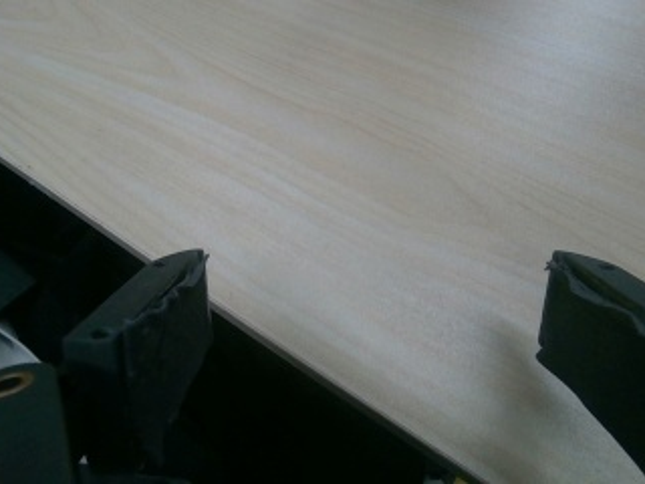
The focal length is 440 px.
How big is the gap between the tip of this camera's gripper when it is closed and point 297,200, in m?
0.04

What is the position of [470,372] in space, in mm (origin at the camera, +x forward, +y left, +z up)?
(112, -38, -34)

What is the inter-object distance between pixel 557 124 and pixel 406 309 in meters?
0.09

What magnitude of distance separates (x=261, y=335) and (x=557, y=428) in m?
0.08

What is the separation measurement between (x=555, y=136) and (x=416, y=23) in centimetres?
7.3

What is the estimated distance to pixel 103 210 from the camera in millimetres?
147

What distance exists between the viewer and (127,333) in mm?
64

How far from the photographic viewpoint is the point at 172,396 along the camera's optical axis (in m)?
0.08

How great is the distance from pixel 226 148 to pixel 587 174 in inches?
4.68

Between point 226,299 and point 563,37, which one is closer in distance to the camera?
point 226,299

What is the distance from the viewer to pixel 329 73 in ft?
0.54

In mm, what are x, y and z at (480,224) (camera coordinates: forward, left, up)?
(131, -48, 5)

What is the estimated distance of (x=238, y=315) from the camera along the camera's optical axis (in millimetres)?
125

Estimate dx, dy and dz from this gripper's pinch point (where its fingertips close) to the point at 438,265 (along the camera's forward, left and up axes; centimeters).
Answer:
(1.4, -2.2, 0.0)

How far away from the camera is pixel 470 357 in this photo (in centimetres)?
11.3

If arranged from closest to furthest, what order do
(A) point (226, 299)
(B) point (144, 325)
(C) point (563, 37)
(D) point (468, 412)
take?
(B) point (144, 325), (D) point (468, 412), (A) point (226, 299), (C) point (563, 37)

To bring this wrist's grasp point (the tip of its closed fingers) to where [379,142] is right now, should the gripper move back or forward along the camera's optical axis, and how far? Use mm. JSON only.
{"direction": "forward", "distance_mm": 36}

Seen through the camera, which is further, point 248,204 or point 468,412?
point 248,204

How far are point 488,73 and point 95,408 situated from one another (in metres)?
0.16

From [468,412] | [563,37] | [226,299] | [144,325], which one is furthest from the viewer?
[563,37]

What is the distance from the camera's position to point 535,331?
4.52 inches

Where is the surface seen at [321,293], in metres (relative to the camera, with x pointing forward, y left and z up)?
(0.126, 0.000, -0.015)

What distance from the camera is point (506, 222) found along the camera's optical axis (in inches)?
5.14

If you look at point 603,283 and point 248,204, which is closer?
point 603,283

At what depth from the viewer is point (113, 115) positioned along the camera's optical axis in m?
0.17

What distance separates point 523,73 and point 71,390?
16.6 cm

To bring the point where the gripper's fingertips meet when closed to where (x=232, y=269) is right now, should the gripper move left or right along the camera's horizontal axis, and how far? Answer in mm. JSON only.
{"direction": "left", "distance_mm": 39}
